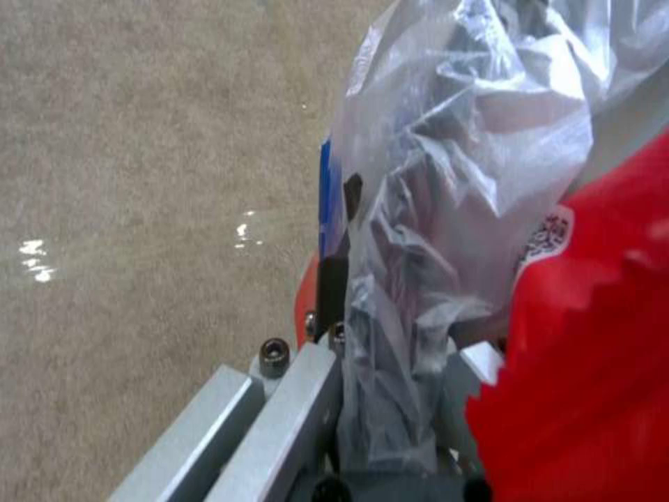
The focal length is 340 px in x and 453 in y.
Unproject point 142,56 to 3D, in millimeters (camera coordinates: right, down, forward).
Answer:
(-314, -238, 551)

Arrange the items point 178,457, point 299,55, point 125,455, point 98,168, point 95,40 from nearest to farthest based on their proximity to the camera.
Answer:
point 178,457 < point 125,455 < point 98,168 < point 95,40 < point 299,55

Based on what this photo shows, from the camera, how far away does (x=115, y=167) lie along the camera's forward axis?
466 mm

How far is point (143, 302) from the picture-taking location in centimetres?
41.5

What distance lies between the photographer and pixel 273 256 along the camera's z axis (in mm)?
498

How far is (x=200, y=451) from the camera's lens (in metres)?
0.068

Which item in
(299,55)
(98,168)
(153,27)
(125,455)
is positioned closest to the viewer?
(125,455)

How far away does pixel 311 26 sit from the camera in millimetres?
731

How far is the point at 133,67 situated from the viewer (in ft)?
1.761

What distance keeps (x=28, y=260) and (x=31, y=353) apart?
86 millimetres

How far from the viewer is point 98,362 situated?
1.235 ft

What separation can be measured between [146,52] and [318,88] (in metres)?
0.299

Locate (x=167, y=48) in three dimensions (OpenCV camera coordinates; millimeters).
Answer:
(-285, -258, 575)

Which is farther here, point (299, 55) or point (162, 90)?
point (299, 55)

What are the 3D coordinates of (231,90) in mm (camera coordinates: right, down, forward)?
(-180, -208, 587)

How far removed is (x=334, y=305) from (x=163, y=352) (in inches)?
14.28

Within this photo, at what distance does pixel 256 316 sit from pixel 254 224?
108 mm

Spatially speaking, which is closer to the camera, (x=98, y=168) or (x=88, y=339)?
(x=88, y=339)

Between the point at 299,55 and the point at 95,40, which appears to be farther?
the point at 299,55

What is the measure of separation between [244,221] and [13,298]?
0.267 metres

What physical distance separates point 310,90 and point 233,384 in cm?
62.8

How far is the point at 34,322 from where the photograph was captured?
14.56 inches

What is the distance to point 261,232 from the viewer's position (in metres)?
0.506
